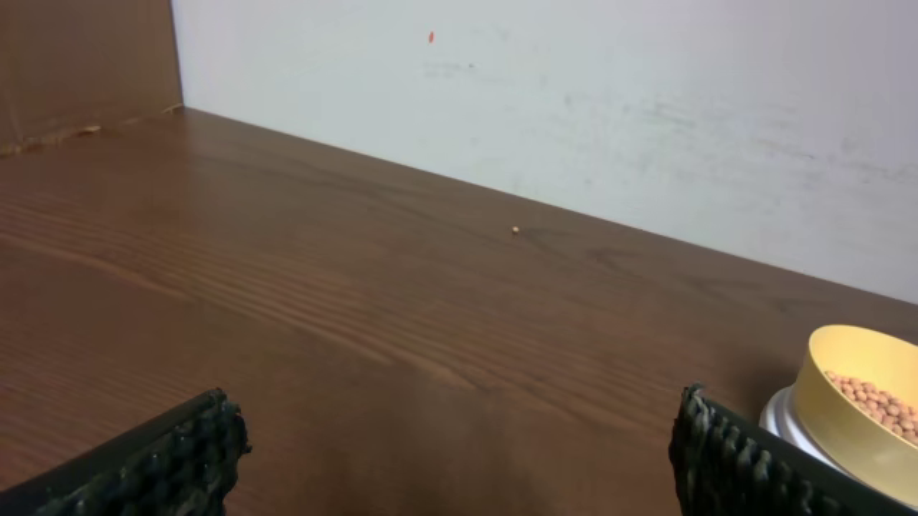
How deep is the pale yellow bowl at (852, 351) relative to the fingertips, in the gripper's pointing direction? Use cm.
18.2
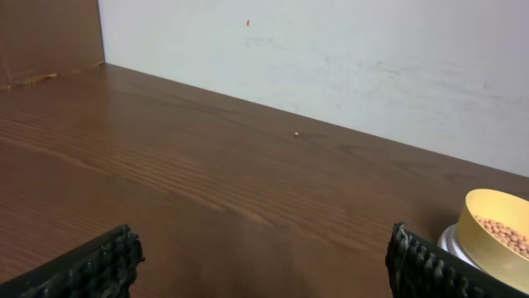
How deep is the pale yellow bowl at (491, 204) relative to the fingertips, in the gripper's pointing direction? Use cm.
18.5
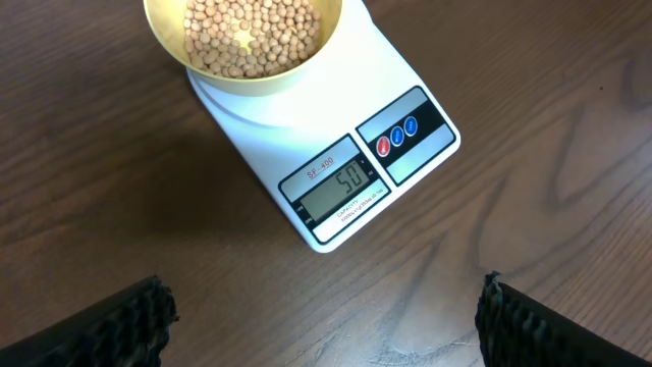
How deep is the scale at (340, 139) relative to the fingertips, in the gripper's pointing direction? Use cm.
16.6
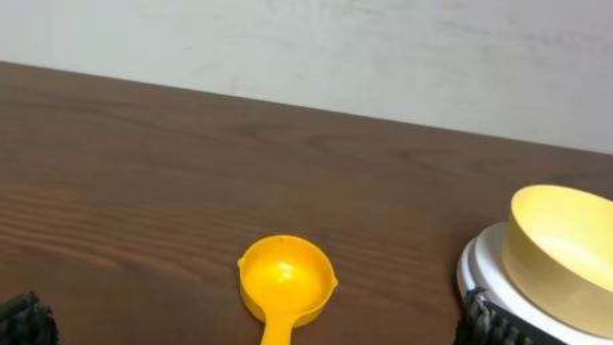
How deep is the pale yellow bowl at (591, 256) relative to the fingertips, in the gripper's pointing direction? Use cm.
19.5
